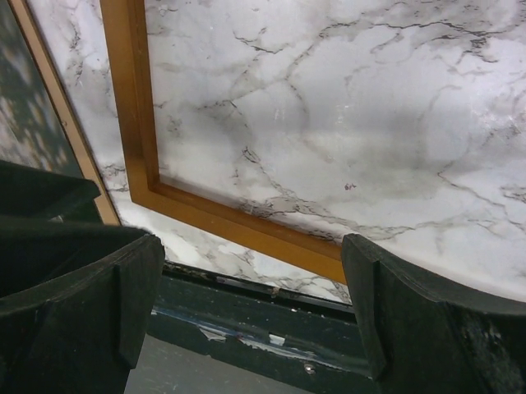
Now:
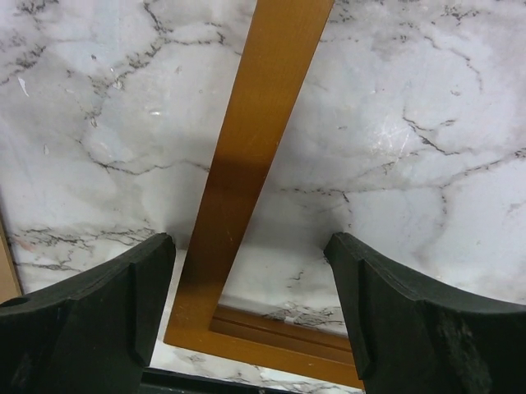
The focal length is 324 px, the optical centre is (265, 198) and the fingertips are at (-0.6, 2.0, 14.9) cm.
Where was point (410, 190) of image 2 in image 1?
[268, 87]
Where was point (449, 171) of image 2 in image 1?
[283, 64]
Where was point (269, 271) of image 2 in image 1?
[215, 170]
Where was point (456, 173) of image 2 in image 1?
[289, 65]
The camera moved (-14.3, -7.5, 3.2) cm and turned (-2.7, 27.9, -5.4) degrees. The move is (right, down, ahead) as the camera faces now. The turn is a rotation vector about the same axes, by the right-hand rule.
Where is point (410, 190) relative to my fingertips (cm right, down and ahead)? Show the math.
Same point in image 1: (268, 87)
Lens distortion: small
With the camera's turn undone = (268, 87) rotated by (2.7, -27.9, 5.4) degrees = (110, 48)
Shift in x = 110 - 410 = -300 px
Pixels from centre = 110 - 265 = -155 px
Depth = (focal length * move right - pixels from centre * move ahead) / shift = (324 * (-14.3) - (-155) * 3.2) / (-300) = (-4633.2 - (-496)) / (-300) = -4137.2 / (-300) = 13.8 cm
Right of the camera = (x - centre x) * depth / focal length = (410 - 265) * 13.8 / 324 = 6.2 cm
Down from the camera = (y - centre y) * depth / focal length = (190 - 198) * 13.8 / 324 = -0.3 cm
Offset = (right, down, depth) - fingertips = (6.2, -0.3, 13.8) - (-0.6, 2.0, 14.9) = (6.8, -2.3, -1.1) cm
Between the fingers? no
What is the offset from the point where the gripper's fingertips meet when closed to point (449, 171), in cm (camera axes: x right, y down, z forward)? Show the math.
Same point in image 1: (283, 64)
Lens distortion: small
With the camera's turn undone = (283, 64) rotated by (2.7, -27.9, 5.4) degrees = (130, 27)
Shift in x = 130 - 449 = -319 px
Pixels from centre = 130 - 265 = -135 px
Depth = (focal length * move right - pixels from centre * move ahead) / shift = (324 * (-14.3) - (-135) * 3.2) / (-319) = (-4633.2 - (-432)) / (-319) = -4201.2 / (-319) = 13.2 cm
Right of the camera = (x - centre x) * depth / focal length = (449 - 265) * 13.2 / 324 = 7.5 cm
Down from the camera = (y - centre y) * depth / focal length = (171 - 198) * 13.2 / 324 = -1.1 cm
Offset = (right, down, depth) - fingertips = (7.5, -1.1, 13.2) - (-0.6, 2.0, 14.9) = (8.1, -3.1, -1.7) cm
Between the fingers? no
